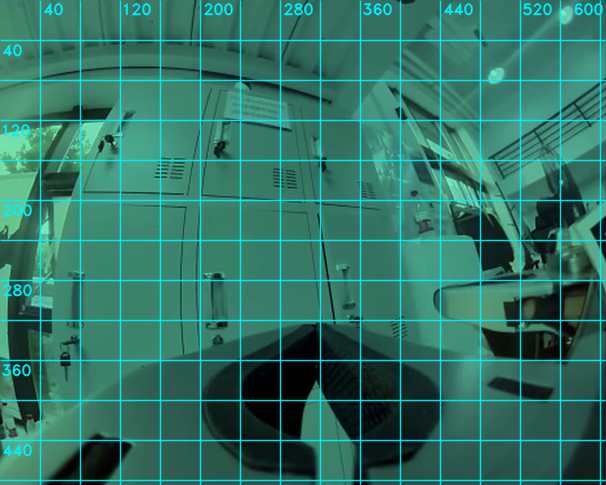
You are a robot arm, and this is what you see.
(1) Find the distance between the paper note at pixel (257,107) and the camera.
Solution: 22.0 in
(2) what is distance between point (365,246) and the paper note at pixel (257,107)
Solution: 21.9 in
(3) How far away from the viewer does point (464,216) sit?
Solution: 64.8 in
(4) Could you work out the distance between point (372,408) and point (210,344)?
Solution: 14.3 in
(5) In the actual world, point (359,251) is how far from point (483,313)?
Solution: 16.7 in
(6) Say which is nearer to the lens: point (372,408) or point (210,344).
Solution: point (372,408)
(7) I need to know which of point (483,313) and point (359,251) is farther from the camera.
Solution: point (359,251)
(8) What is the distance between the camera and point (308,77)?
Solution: 51.9 in
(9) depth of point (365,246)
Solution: 21.5 in
